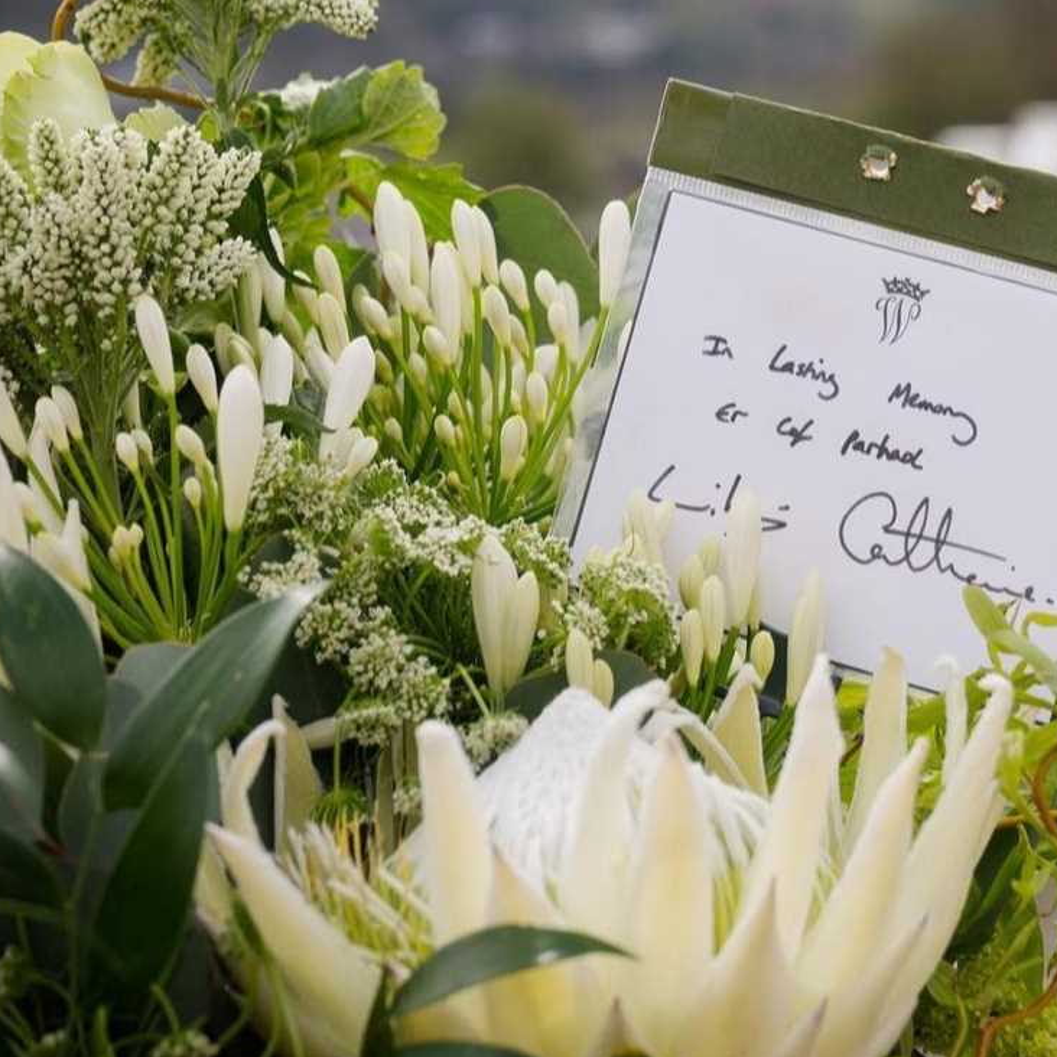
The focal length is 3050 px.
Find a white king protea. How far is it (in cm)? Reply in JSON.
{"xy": [653, 884], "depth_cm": 60.6}
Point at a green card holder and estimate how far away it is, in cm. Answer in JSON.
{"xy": [937, 192], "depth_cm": 81.7}
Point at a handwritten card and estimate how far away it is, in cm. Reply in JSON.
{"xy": [878, 422], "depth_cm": 81.8}
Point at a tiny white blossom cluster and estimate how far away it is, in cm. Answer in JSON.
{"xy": [72, 238], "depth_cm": 72.4}
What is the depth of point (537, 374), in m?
0.802
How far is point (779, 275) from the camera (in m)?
0.825
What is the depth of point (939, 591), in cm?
80.8
